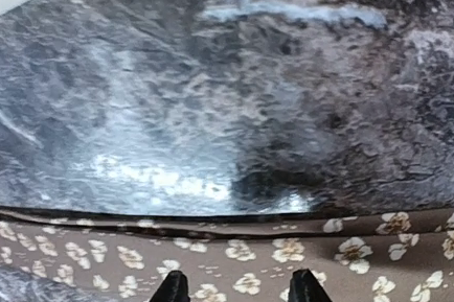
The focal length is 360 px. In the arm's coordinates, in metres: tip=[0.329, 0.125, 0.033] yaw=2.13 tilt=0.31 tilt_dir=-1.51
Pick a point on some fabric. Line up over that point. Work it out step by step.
Fabric: pixel (441, 271)
Going straight down, the gripper lands at: (253, 251)
Error right in the picture ≈ 0.062 m
Error up in the picture ≈ -0.001 m
Picture right, in the arm's axes = (cos(yaw), sin(yaw)) = (cos(2.13), sin(2.13)) = (-0.531, 0.848)
Picture up, in the arm's axes = (-sin(yaw), cos(yaw)) = (-0.848, -0.531)
Move = error right × picture right + error up × picture up = 0.062 × (-0.531, 0.848) + (-0.001) × (-0.848, -0.531) = (-0.032, 0.053) m
Goal = tip + move = (0.329, 0.125) + (-0.032, 0.053) = (0.297, 0.178) m
Length of the move = √((-0.032)² + 0.053²) = 0.062 m
Lined up already (within 0.02 m)? 0.062 ≥ 0.02, so no
